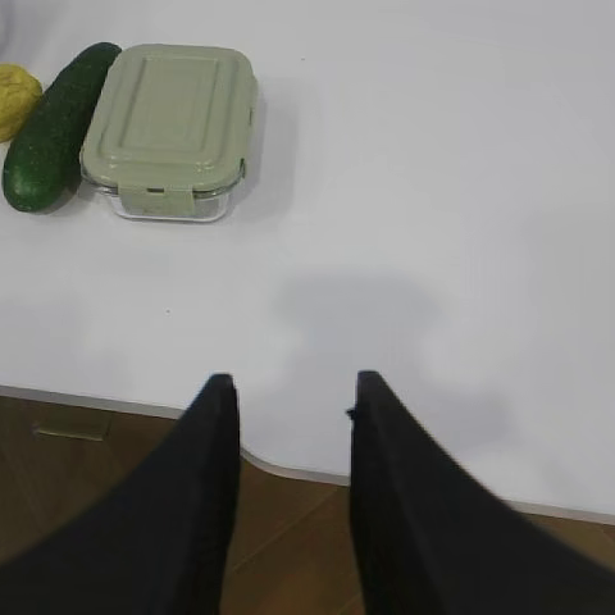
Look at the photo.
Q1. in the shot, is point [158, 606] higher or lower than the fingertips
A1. lower

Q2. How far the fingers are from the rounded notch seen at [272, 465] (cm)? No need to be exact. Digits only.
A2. 25

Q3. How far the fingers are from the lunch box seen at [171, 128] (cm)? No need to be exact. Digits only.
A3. 34

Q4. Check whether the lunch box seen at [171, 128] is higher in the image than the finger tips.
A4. yes

